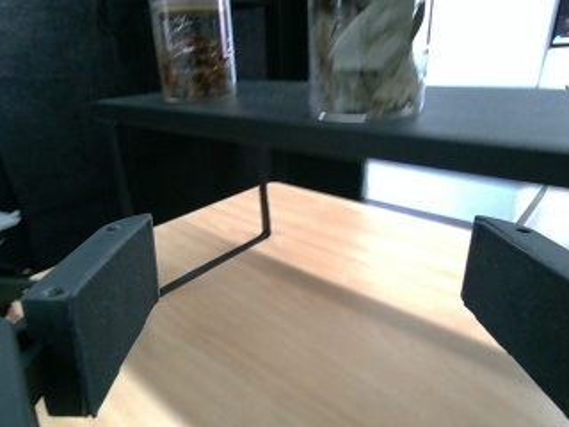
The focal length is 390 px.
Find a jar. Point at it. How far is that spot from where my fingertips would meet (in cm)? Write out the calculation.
Where the fingertips would meet: at (306, 235), depth ~ 11.2 cm
Jar: at (192, 25), depth ~ 30.1 cm
Ahead = object depth - fingertip depth = 30.1 - 11.2 = 18.9 cm
Right of the fingertips ~ -7.4 cm
Down from the fingertips ~ -15.3 cm
Straight-line distance = sqrt(ahead**2 + right**2 + down**2) = sqrt(18.9**2 + (-7.4)**2 + (-15.3)**2) = 25.4 cm
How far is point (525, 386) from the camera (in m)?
0.300
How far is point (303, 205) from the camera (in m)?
0.667
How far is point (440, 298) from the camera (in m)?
0.409
